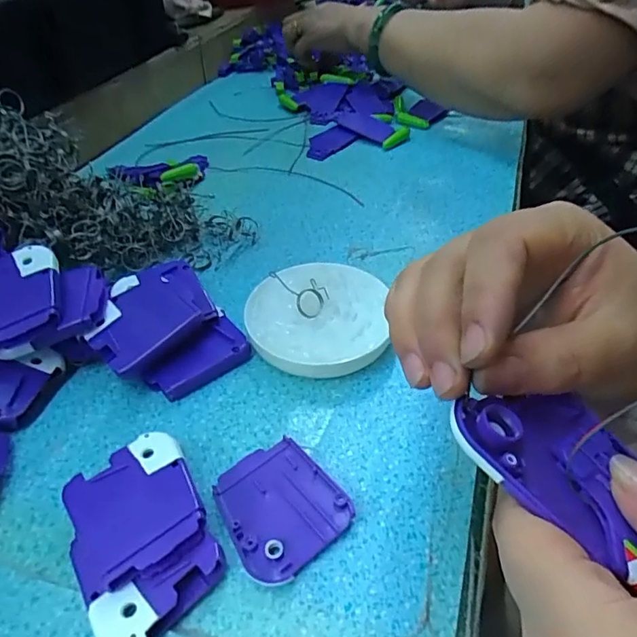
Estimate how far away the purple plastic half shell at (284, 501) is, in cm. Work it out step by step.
Edge pixels: (243, 567), (337, 483)
Physical size ≈ 5.8 cm
Apparent size = sqrt((337 - 243)^2 + (567 - 483)^2) = 126 px
Focal length ≈ 510 px
Depth = focal length * physical size / apparent size = 510 * 5.8 / 126 = 23.5 cm
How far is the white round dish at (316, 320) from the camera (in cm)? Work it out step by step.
Edge pixels: (243, 320), (387, 321)
Physical size ≈ 8.9 cm
Apparent size = sqrt((387 - 243)^2 + (321 - 320)^2) = 144 px
Depth = focal length * physical size / apparent size = 510 * 8.9 / 144 = 31.5 cm
